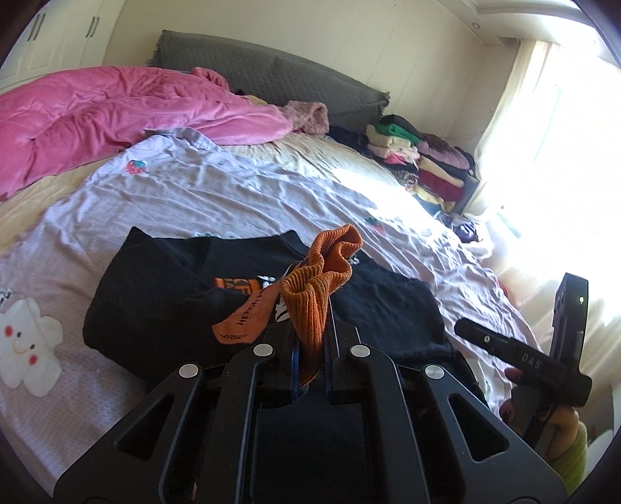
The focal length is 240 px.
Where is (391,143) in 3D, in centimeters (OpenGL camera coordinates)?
(63.9, 81.5, -168.2)

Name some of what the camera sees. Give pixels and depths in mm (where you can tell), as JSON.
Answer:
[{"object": "orange sleeve cuff", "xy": [314, 294], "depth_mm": 94}, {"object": "pink duvet", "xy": [116, 113]}, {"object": "grey headboard", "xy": [271, 74], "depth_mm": 1596}]

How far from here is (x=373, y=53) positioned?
172.0cm

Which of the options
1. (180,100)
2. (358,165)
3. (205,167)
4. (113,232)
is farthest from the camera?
(358,165)

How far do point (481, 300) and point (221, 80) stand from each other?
163.9cm

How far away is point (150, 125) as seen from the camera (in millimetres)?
514

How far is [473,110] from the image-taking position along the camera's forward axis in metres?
1.90

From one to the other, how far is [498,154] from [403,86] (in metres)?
1.20

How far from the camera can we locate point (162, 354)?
13.9 cm

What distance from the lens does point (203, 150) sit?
1.865 feet

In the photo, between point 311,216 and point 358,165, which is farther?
point 358,165

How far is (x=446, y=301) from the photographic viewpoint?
43.0 centimetres

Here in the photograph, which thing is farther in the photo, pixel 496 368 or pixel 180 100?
pixel 180 100

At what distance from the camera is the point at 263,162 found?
0.65m

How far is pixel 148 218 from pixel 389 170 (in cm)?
173.6

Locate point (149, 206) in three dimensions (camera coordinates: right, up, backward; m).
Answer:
(-0.259, 0.066, -0.318)

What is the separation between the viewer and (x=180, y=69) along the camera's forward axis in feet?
4.43

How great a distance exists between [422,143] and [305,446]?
6.938 ft
